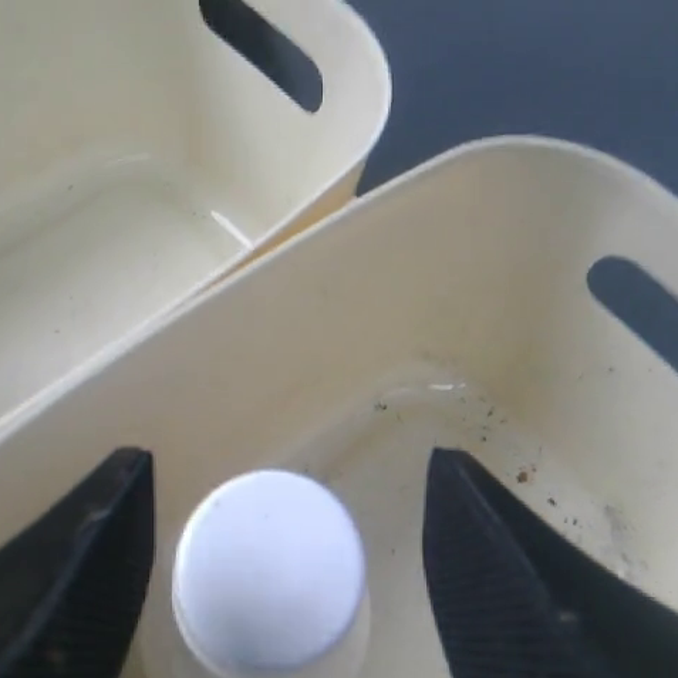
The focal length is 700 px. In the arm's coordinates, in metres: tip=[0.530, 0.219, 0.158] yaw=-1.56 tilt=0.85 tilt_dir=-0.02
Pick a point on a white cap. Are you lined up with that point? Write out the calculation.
White cap: at (267, 569)
Spot straight below the gripper: (285, 533)
Error right in the image ~ -0.003 m
Error up in the image ~ -0.007 m
Image right, in the arm's axes = (cos(yaw), sin(yaw)) = (cos(-1.56), sin(-1.56)) = (0.011, -1.000)
Image up, in the arm's axes = (-sin(yaw), cos(yaw)) = (1.000, 0.011)
Move = error right * image right + error up * image up = -0.003 * (0.011, -1.000) + (-0.007) * (1.000, 0.011) = (-0.007, 0.003) m
New position = tip + move = (0.530, 0.219) + (-0.007, 0.003) = (0.523, 0.222) m
Distance to move = sqrt((-0.007)**2 + 0.003**2) = 0.008 m
Lined up (within 0.02 m)? 0.008 < 0.02, so yes
